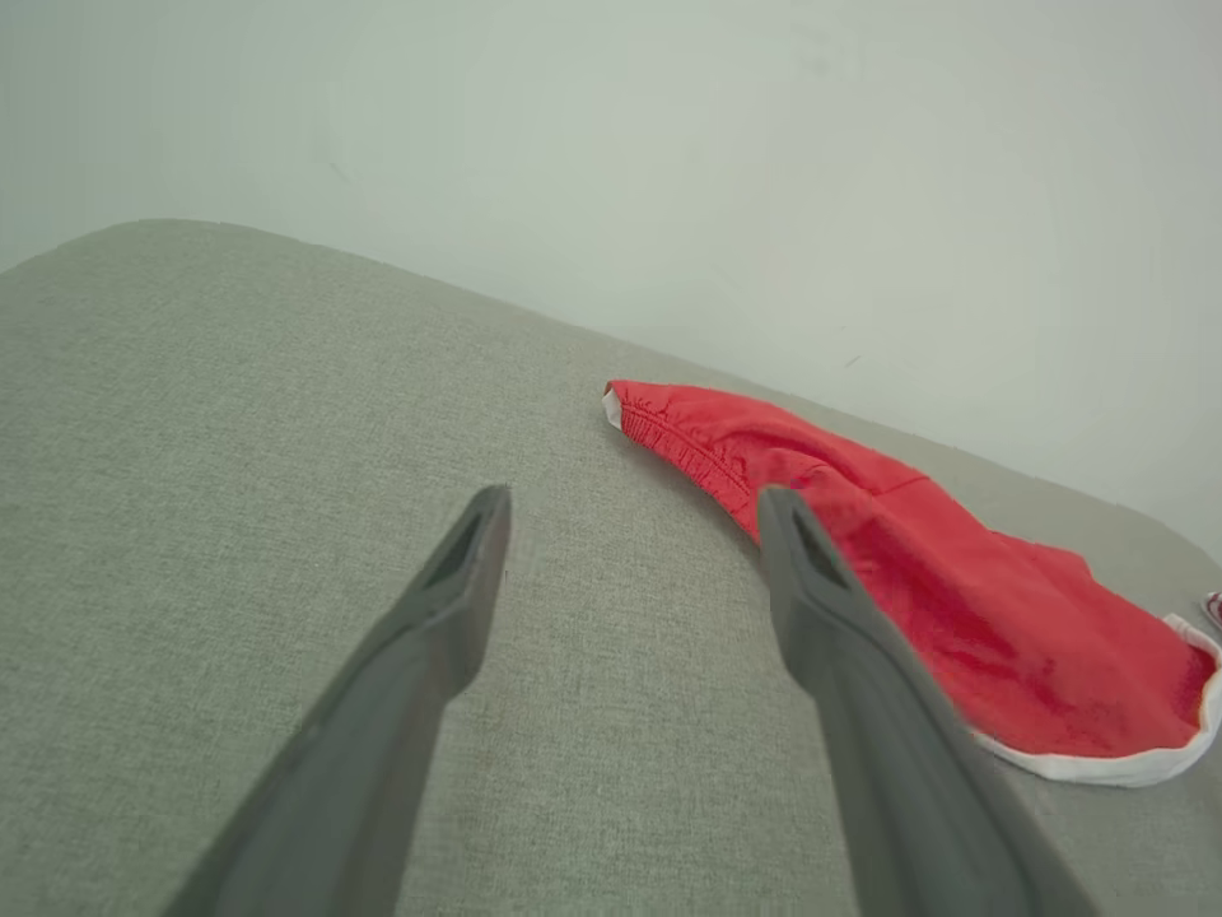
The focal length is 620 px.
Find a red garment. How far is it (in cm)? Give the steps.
Pixel: (1082, 685)
Opposite edges: (610, 389), (1199, 754)
Apparent size = √((1199 - 610)² + (754 - 389)²) = 693 px
Actual size ≈ 32.5 cm
Depth = focal length · actual size / apparent size = 620 · 32.5 / 693 = 29.1 cm
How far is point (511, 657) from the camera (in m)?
0.220
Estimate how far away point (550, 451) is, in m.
0.315
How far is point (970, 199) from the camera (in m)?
0.601
